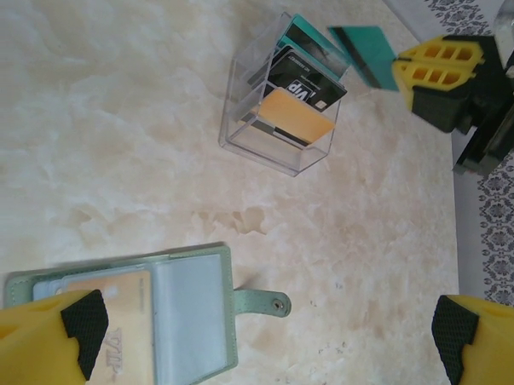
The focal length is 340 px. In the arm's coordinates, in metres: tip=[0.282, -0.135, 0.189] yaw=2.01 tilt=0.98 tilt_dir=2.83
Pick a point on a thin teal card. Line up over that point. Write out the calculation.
Thin teal card: at (362, 55)
Where the gripper would land: (78, 276)
Error right in the picture ≈ 0.165 m
Error up in the picture ≈ 0.179 m
Picture right, in the arm's axes = (cos(yaw), sin(yaw)) = (cos(2.01), sin(2.01)) = (-0.425, 0.905)
Picture up, in the arm's axes = (-sin(yaw), cos(yaw)) = (-0.905, -0.425)
Move = error right * picture right + error up * picture up = 0.165 * (-0.425, 0.905) + 0.179 * (-0.905, -0.425) = (-0.232, 0.073) m
New position = tip + move = (0.282, -0.135) + (-0.232, 0.073) = (0.050, -0.062) m
Distance to move = sqrt((-0.232)^2 + 0.073^2) = 0.243 m
Lined up to begin with (within 0.02 m)? 0.243 >= 0.02, so no
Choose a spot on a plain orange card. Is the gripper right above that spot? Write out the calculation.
Plain orange card: at (294, 120)
Where the gripper would land: (78, 276)
Error right in the picture ≈ 0.164 m
Error up in the picture ≈ 0.142 m
Picture right, in the arm's axes = (cos(yaw), sin(yaw)) = (cos(2.01), sin(2.01)) = (-0.425, 0.905)
Picture up, in the arm's axes = (-sin(yaw), cos(yaw)) = (-0.905, -0.425)
Move = error right * picture right + error up * picture up = 0.164 * (-0.425, 0.905) + 0.142 * (-0.905, -0.425) = (-0.198, 0.088) m
New position = tip + move = (0.282, -0.135) + (-0.198, 0.088) = (0.084, -0.047) m
Distance to move = sqrt((-0.198)^2 + 0.088^2) = 0.217 m
Lined up (within 0.02 m)? 0.217 >= 0.02, so no
